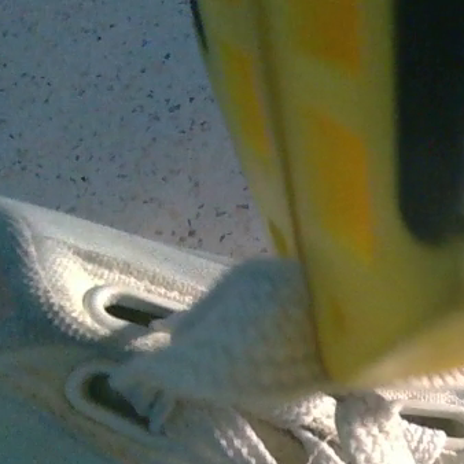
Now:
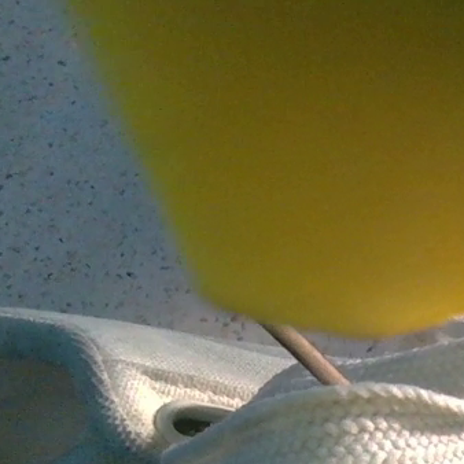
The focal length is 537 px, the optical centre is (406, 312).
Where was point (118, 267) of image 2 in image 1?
[72, 170]
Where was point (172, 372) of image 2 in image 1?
[107, 257]
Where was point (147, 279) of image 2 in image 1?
[102, 185]
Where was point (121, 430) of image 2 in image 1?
[43, 301]
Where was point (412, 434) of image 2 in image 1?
moved
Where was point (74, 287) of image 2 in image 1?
[24, 187]
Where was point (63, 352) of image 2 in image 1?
out of view
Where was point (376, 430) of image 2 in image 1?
moved
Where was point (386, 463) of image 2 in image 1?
moved
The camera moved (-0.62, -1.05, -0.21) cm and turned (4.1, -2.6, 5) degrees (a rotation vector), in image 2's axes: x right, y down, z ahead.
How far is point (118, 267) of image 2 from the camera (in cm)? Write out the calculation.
In image 1: (72, 170)
Lens distortion: small
Without the rotation = (72, 170) rotated by (-4.1, 2.6, -5) degrees = (100, 241)
Disparity in y = 241 - 267 = -26 px
Pixels from centre = 241 - 312 = -71 px
Depth = (focal length · move down - pixels from centre · move ahead) / disparity = (537 · (-1.05) - (-71) · (-0.21)) / (-26) = (-563.85 - 14.91) / (-26) = -578.76 / (-26) = 22.3 cm
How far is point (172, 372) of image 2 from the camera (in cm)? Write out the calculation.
In image 1: (107, 257)
Lens distortion: small
Without the rotation = (107, 257) rotated by (-4.1, 2.6, -5) degrees = (137, 321)
Disparity in y = 321 - 372 = -51 px
Pixels from centre = 321 - 312 = 9 px
Depth = (focal length · move down - pixels from centre · move ahead) / disparity = (537 · (-1.05) - 9 · (-0.21)) / (-51) = (-563.85 - (-1.89)) / (-51) = -561.96 / (-51) = 11.0 cm
